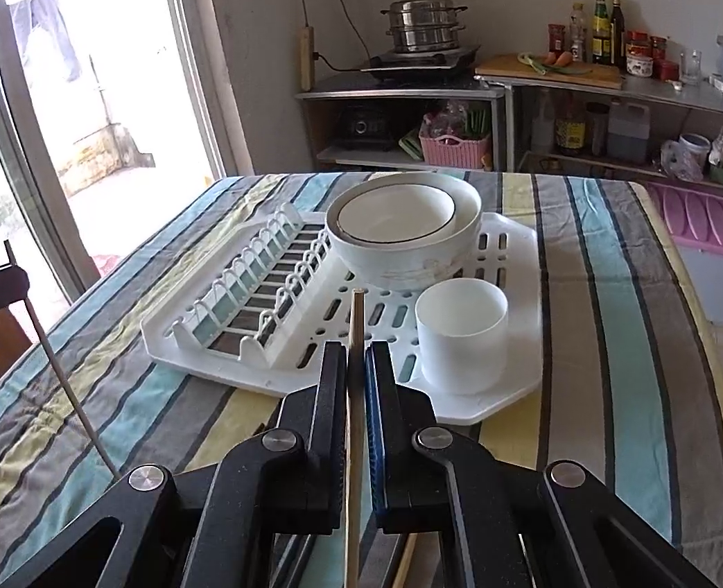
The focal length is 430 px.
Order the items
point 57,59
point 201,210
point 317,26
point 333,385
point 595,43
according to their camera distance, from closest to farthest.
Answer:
1. point 333,385
2. point 201,210
3. point 595,43
4. point 317,26
5. point 57,59

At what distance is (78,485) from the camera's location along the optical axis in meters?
0.280

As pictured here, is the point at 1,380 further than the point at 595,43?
No

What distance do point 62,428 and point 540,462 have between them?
422 mm

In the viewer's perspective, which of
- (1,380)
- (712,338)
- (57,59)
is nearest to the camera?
(712,338)

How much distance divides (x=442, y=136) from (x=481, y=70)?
0.256 m

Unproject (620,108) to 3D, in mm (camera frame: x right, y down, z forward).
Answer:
(896, -606, 1165)

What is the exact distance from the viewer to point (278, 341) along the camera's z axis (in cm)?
37.8

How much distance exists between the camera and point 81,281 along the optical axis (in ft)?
3.308

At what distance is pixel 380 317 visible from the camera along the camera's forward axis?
15.83 inches

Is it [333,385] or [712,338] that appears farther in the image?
[712,338]

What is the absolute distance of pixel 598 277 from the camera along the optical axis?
40.0 cm

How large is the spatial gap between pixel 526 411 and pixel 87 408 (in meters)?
0.399

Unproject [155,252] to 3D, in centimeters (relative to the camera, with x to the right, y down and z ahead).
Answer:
(-30.6, -5.6, 58.1)

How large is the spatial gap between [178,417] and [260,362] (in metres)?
0.090

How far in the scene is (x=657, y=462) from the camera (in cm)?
23.5

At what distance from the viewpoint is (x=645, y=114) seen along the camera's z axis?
1.118m

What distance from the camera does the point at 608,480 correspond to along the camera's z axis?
0.238 m

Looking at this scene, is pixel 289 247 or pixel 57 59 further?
pixel 57 59

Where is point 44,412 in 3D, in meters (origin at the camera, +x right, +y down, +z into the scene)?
(-0.329, 0.135, 0.346)

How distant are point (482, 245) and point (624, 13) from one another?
4.344ft

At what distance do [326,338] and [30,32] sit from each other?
9.061ft

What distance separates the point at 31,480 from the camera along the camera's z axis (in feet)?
0.912
